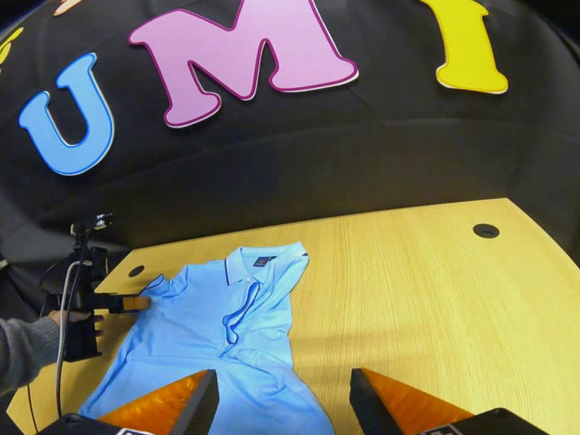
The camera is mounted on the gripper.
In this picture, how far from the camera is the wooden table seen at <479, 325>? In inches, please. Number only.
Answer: 9.8
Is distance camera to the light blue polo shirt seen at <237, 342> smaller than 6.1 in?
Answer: No.
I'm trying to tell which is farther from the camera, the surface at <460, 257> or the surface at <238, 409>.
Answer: surface at <460, 257>
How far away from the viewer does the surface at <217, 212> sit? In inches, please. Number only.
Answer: 24.7
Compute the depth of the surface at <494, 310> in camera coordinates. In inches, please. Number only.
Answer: 10.2
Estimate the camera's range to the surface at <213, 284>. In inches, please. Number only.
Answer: 19.3
